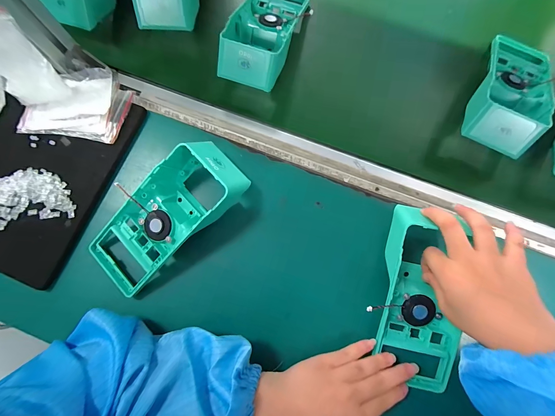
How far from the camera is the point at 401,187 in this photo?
0.347 metres

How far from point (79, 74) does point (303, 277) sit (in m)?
0.383

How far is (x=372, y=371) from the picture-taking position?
26.5cm

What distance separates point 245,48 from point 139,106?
159 millimetres

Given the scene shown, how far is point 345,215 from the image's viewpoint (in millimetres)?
335

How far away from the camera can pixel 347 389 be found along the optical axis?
249 mm

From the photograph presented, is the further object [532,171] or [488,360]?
[532,171]

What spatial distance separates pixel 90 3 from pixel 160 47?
4.01 inches

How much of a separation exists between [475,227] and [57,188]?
0.462 metres

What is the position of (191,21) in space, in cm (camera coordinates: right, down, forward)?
(-12.2, -26.4, 37.8)

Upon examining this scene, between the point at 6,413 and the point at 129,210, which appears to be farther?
the point at 129,210

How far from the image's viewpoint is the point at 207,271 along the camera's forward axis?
31.9 centimetres

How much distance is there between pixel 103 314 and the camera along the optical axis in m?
0.257

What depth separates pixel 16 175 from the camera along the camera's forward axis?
1.057 feet

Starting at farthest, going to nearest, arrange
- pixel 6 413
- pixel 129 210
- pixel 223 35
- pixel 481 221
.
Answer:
pixel 223 35 > pixel 129 210 > pixel 481 221 > pixel 6 413

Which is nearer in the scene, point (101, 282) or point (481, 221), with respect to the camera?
point (481, 221)

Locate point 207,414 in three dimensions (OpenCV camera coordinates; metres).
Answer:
(-0.060, 0.178, 0.230)

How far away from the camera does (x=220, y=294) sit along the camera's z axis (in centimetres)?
32.4

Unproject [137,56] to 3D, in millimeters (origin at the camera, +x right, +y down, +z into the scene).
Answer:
(-195, -211, 371)

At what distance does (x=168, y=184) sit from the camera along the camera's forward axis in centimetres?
31.8

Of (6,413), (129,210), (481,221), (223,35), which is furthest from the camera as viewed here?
(223,35)

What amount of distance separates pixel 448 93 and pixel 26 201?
1.843 ft

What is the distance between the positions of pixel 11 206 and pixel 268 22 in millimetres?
406
